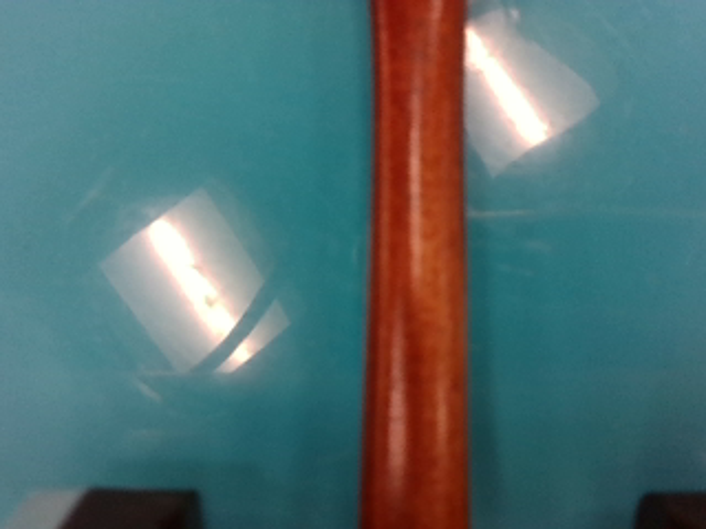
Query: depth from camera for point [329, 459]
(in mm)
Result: approximately 68 millimeters
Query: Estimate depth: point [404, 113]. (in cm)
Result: approximately 6.0 centimeters
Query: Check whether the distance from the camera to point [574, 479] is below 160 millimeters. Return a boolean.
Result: true
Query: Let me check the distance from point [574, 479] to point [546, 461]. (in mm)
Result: approximately 3 millimeters
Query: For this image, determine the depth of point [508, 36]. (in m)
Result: approximately 0.070 meters
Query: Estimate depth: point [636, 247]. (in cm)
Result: approximately 6.8 centimeters
